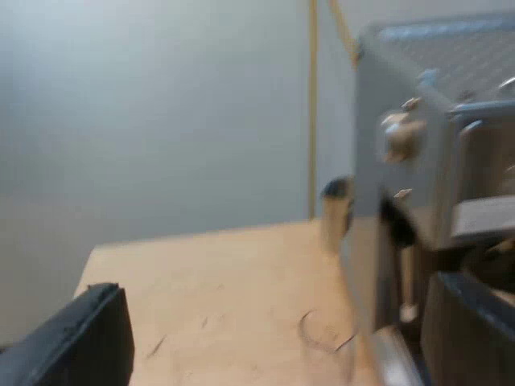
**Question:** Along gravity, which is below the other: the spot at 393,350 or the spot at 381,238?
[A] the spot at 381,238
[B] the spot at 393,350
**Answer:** B

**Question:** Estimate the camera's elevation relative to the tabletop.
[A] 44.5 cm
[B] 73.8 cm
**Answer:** A

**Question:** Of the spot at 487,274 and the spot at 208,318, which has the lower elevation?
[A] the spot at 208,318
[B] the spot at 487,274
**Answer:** A

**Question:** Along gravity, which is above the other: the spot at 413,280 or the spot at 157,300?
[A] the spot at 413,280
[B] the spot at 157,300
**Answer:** A

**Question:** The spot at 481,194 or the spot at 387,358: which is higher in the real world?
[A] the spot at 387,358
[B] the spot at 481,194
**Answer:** B

